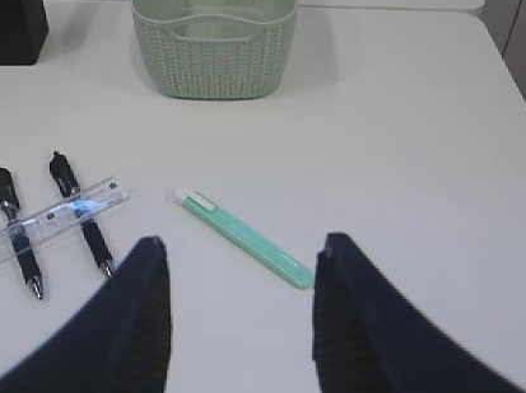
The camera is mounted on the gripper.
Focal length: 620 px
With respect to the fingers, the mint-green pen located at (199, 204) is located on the left.
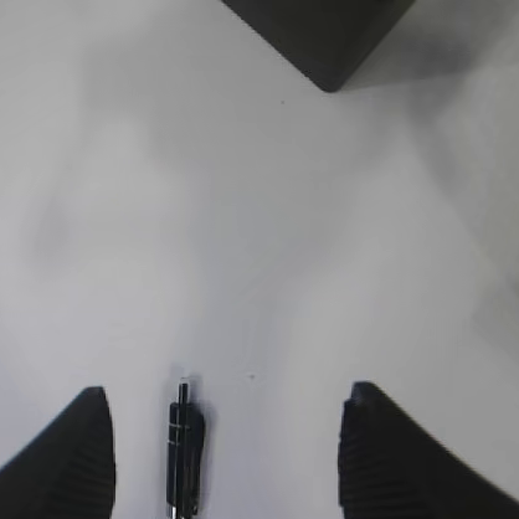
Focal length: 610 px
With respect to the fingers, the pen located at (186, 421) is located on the left.
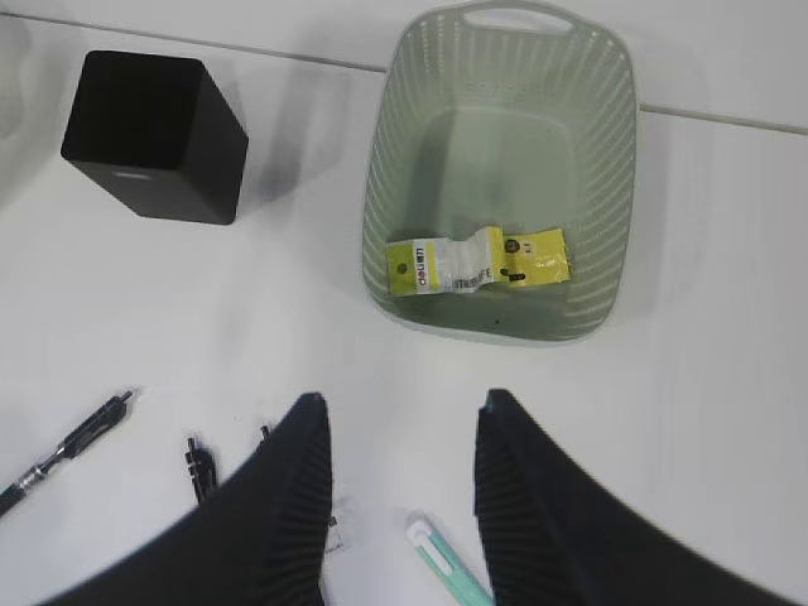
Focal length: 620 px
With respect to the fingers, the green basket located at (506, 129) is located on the right.
